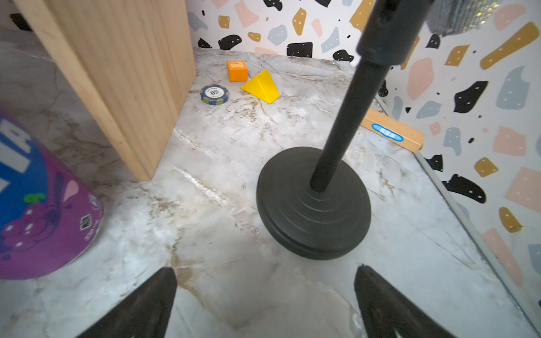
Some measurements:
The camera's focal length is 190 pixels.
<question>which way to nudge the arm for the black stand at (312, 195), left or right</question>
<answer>Pretty sure it's right.</answer>
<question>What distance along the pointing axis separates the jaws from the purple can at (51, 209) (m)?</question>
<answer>The purple can at (51, 209) is 0.026 m ahead.</answer>
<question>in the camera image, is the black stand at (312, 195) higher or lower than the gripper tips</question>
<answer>In the camera image, the black stand at (312, 195) appears higher than the gripper tips.</answer>
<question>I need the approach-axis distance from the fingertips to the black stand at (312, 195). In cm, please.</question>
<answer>Still 8.1 cm.</answer>
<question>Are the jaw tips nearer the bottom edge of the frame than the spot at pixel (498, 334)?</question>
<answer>No.</answer>
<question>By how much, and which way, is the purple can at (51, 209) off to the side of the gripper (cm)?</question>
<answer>For the purple can at (51, 209): 12.7 cm to the left.</answer>
